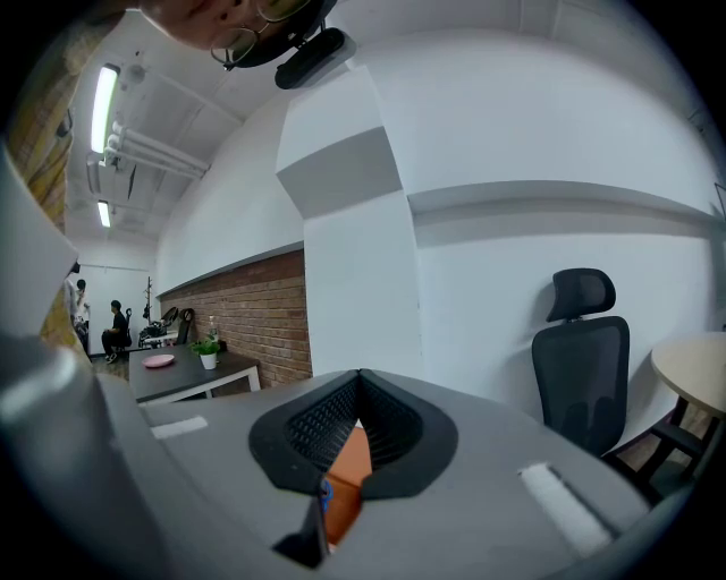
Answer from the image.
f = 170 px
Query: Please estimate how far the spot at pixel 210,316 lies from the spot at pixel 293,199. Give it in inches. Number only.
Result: 60.7
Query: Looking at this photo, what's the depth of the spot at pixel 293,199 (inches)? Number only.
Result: 23.0
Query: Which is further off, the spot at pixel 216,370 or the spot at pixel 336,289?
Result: spot at pixel 216,370
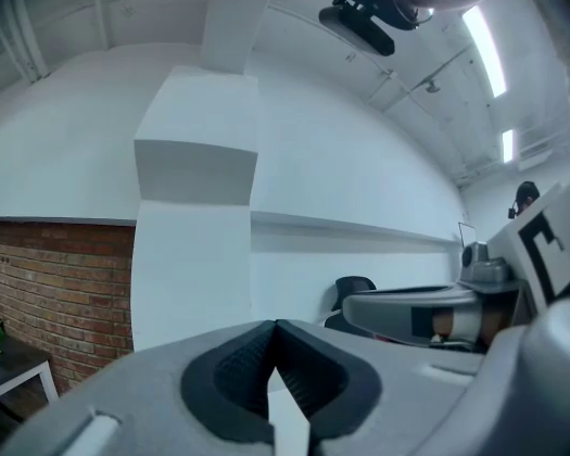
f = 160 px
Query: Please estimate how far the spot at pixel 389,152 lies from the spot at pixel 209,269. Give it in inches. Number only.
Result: 69.7
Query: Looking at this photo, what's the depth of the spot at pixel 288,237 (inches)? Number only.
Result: 34.1
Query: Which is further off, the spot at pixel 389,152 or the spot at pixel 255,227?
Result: spot at pixel 389,152
